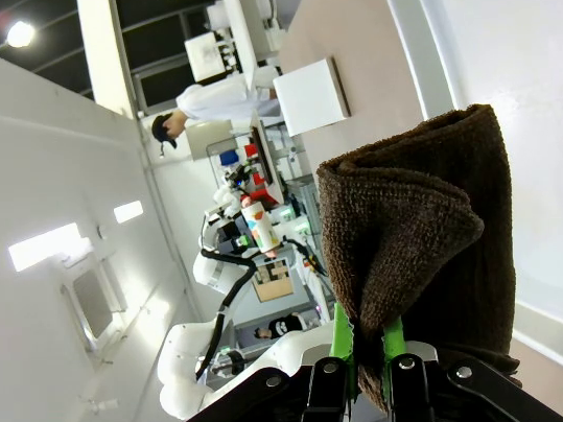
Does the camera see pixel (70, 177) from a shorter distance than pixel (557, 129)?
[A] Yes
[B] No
B
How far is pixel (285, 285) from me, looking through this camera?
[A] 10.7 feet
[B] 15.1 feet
A
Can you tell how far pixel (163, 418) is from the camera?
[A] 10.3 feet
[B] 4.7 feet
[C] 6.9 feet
A
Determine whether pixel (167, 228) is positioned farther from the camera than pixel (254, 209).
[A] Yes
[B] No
A
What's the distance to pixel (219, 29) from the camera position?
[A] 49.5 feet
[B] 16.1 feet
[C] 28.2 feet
B
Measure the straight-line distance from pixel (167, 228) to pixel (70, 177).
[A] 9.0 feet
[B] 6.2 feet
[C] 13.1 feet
A
